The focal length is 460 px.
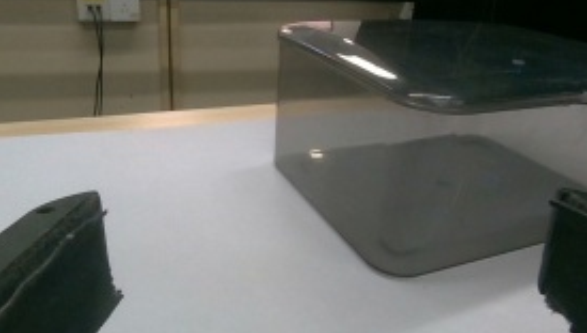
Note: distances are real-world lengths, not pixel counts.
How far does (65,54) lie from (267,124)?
112.5 centimetres

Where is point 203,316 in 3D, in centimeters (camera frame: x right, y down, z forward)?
(-4.2, 7.0, 21.2)

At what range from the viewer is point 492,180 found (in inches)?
9.38

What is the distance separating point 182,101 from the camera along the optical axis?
1580mm

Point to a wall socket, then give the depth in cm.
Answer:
[109,7], 130.1 cm

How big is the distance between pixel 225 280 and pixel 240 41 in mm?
1432

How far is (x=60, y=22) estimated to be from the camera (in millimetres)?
1277

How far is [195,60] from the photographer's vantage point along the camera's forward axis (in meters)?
1.53

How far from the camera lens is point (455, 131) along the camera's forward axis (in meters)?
0.21

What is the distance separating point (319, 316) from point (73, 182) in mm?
197

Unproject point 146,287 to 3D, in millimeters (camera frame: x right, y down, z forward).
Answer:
(-73, 60, 226)

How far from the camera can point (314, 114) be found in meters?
0.29

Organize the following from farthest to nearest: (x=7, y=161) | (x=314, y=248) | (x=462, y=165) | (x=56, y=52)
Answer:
(x=56, y=52) > (x=7, y=161) > (x=314, y=248) > (x=462, y=165)

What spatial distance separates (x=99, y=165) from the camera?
335 millimetres

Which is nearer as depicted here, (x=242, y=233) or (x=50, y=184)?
(x=242, y=233)

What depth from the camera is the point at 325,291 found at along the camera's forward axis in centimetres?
23.5

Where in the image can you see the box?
(466, 148)

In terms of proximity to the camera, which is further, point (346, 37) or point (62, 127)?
point (62, 127)

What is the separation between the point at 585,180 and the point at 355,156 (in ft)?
0.47
